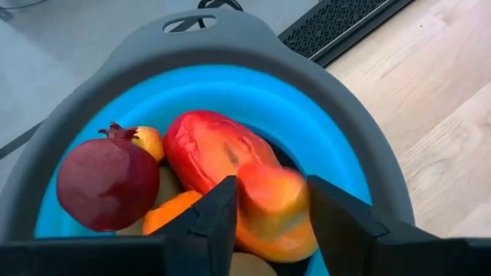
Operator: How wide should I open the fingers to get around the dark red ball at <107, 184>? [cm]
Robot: 4.6 cm
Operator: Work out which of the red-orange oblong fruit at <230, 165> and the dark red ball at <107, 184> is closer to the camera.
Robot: the dark red ball
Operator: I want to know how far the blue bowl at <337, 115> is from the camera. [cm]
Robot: 12.4 cm
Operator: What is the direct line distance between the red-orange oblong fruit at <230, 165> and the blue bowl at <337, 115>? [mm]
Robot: 61 mm
